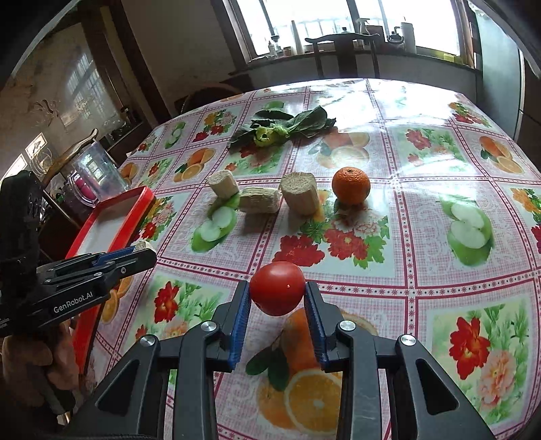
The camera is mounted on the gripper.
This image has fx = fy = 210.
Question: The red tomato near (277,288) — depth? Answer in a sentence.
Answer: Measured from the camera, the red tomato near (277,288) is 10.7 centimeters away.

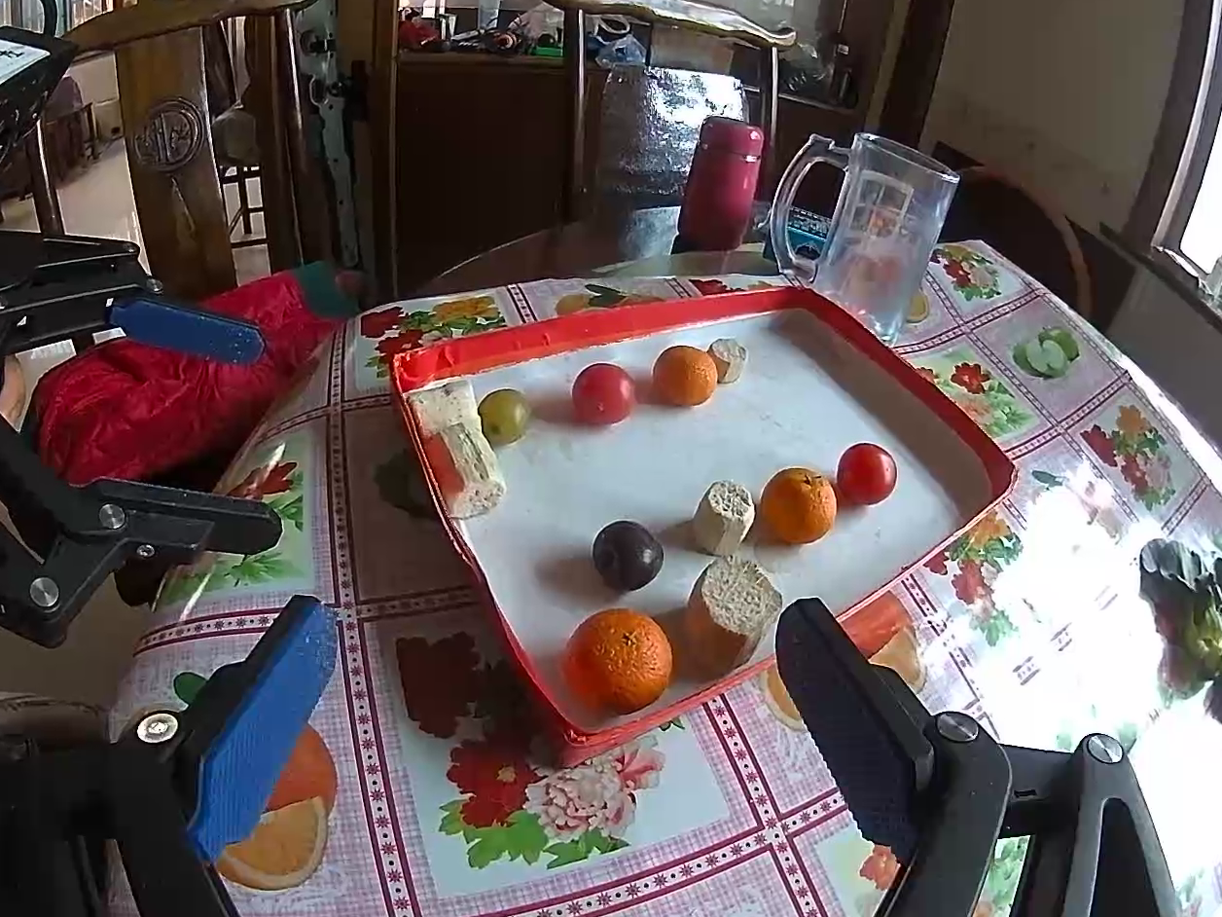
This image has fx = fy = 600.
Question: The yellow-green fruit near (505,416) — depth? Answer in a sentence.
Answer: Measured from the camera, the yellow-green fruit near (505,416) is 27.1 centimeters away.

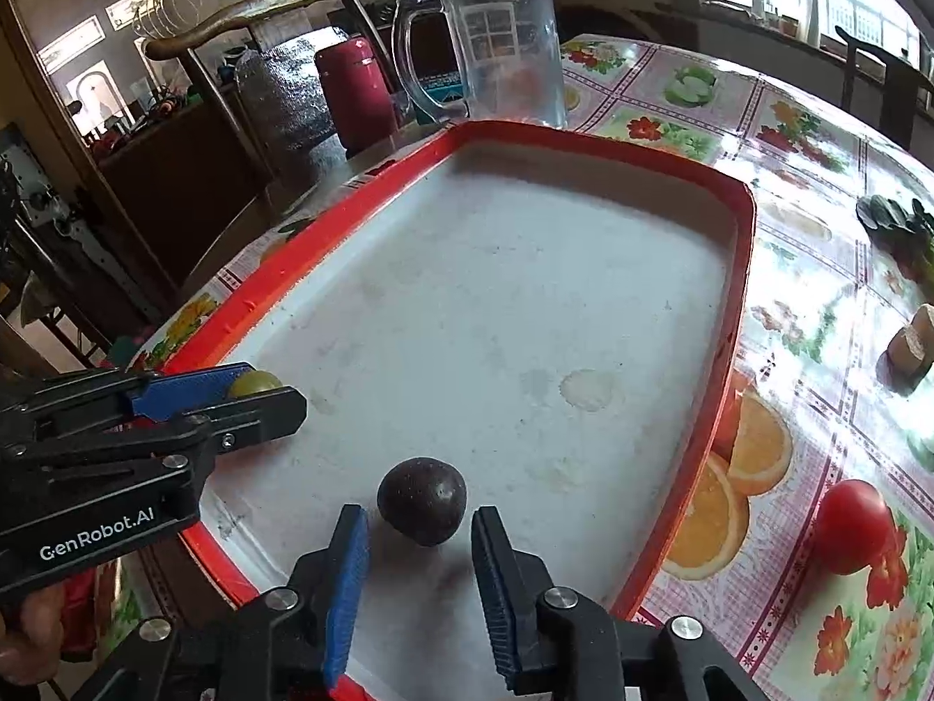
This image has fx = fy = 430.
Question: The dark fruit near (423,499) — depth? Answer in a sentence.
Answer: Measured from the camera, the dark fruit near (423,499) is 11.8 centimeters away.

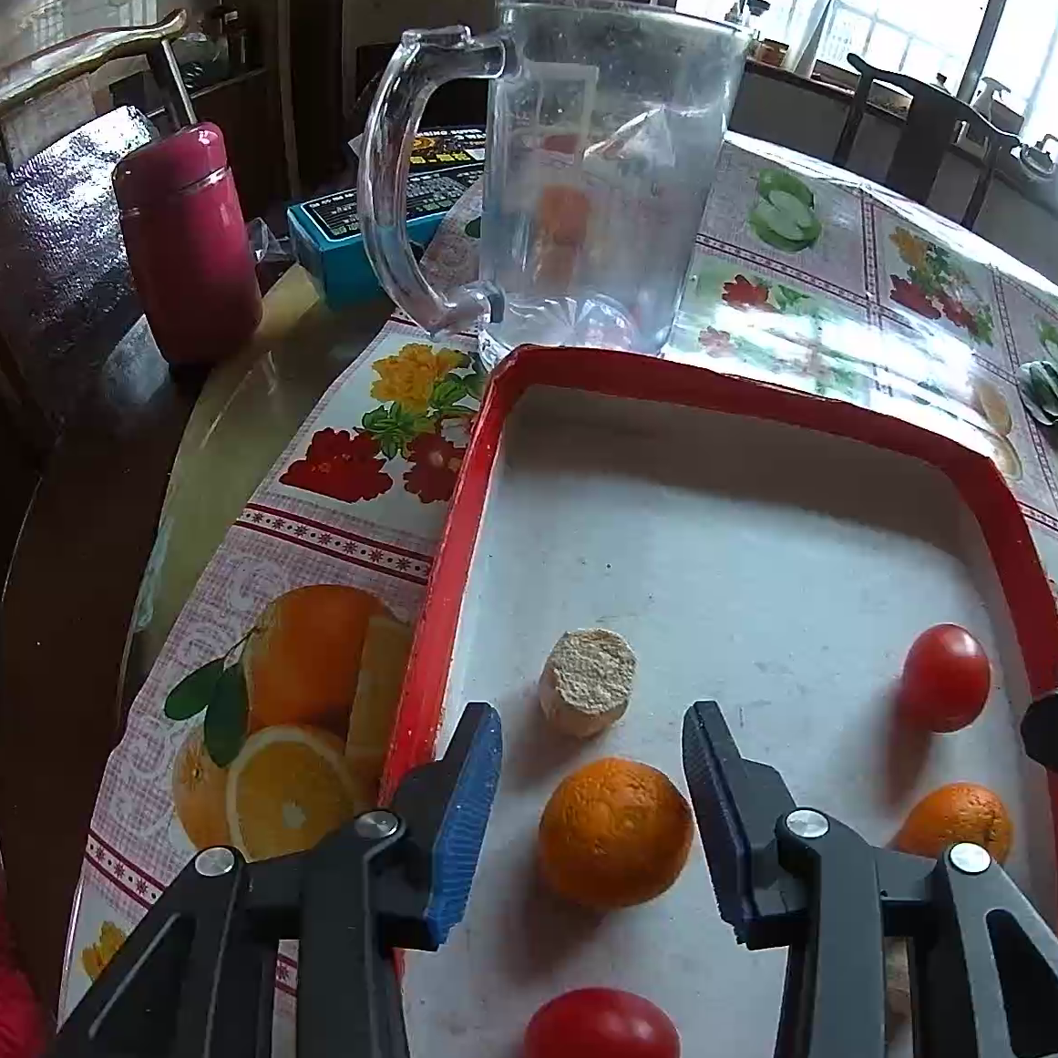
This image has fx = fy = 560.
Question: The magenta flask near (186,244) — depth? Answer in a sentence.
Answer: Measured from the camera, the magenta flask near (186,244) is 19.0 centimeters away.

